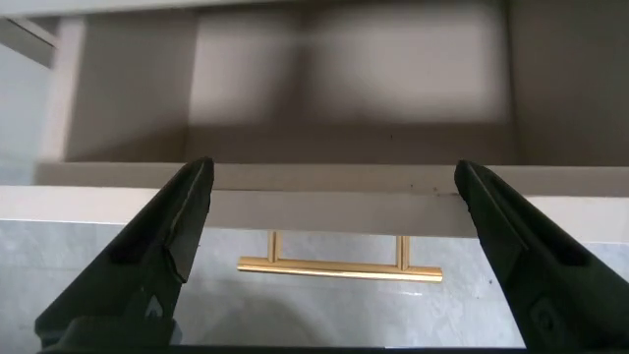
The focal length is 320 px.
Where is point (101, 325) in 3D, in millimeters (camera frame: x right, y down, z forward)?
(-39, 27, 58)

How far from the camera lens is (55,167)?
0.620ft

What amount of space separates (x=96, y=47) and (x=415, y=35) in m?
0.267

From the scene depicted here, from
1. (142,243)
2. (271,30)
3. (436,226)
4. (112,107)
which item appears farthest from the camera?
(271,30)

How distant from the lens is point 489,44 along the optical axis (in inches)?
11.72

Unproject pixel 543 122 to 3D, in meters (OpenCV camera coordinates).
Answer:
(0.180, -0.042, 0.247)

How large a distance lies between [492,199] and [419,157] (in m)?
0.204

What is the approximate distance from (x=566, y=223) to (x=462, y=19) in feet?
0.805

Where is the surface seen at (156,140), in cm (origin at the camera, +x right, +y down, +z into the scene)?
(-13.9, -3.2, 28.4)

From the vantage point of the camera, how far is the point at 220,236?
68.9cm

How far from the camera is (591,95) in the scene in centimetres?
19.9

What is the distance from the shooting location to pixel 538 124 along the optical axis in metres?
0.254

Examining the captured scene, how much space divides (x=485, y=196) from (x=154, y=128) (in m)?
0.269

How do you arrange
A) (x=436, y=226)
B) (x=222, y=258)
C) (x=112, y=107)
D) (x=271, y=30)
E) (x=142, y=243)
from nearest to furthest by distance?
1. (x=142, y=243)
2. (x=436, y=226)
3. (x=112, y=107)
4. (x=271, y=30)
5. (x=222, y=258)

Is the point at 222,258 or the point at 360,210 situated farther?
the point at 222,258

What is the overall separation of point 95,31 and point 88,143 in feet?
0.251

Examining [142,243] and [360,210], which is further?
[360,210]

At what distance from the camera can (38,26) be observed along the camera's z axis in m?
0.206

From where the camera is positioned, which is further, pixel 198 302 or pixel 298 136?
pixel 198 302

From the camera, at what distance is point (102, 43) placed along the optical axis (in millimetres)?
224

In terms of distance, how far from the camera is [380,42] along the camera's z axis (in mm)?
311

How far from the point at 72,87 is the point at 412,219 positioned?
0.221 m

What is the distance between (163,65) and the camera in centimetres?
29.3
